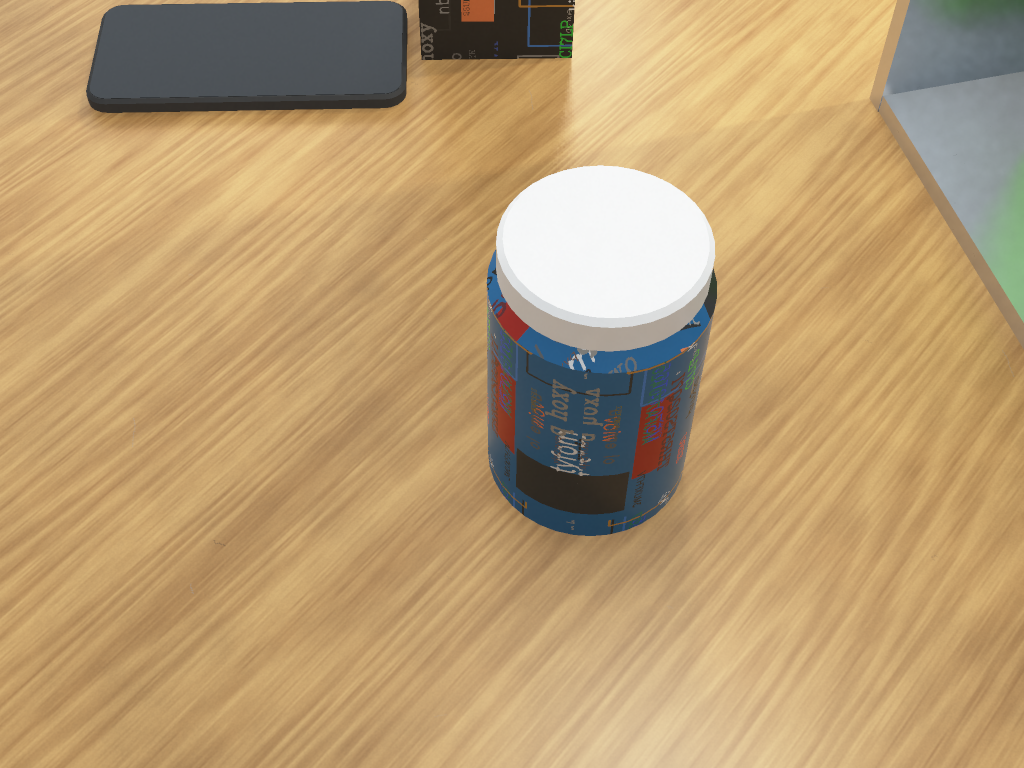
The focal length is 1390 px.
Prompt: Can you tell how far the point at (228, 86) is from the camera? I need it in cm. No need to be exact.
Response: I'd estimate 63 cm.

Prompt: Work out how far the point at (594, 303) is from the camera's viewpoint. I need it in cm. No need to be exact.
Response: The point at (594, 303) sits about 40 cm away.

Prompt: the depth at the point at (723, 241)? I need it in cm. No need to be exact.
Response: 58 cm, roughly.

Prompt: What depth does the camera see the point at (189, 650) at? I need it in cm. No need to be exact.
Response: Looks like 47 cm.

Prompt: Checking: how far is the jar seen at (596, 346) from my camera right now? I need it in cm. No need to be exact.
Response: About 41 cm.

